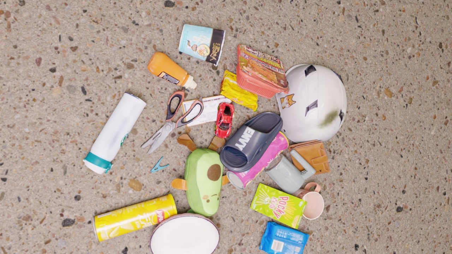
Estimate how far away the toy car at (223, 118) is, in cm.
95.8
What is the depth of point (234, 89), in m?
0.96
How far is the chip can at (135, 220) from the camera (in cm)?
87.7
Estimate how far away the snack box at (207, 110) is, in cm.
97.2
